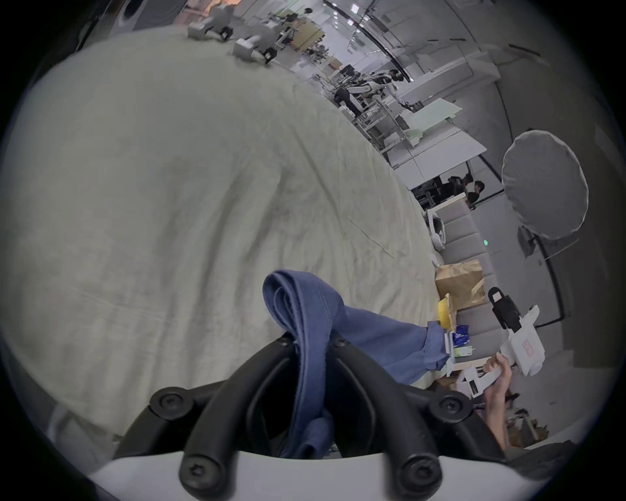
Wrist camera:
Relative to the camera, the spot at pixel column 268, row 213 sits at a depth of 23.5 cm.
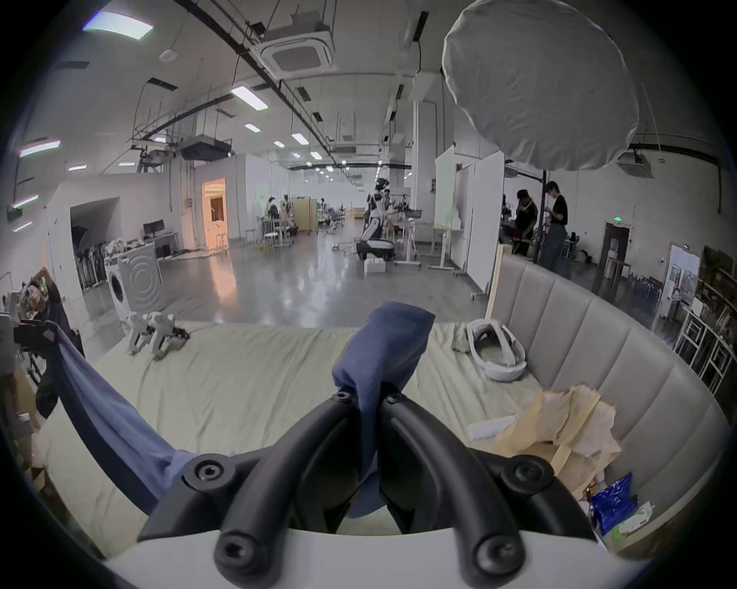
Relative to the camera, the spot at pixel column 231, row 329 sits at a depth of 90.1 cm.
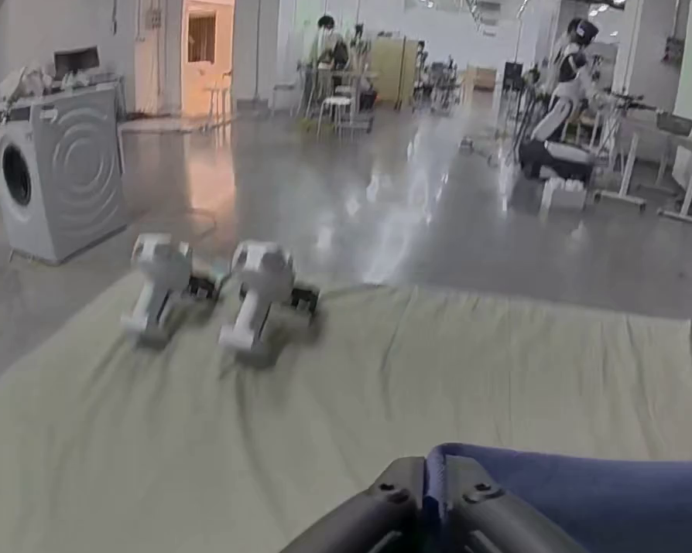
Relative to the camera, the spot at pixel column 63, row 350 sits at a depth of 77.5 cm.
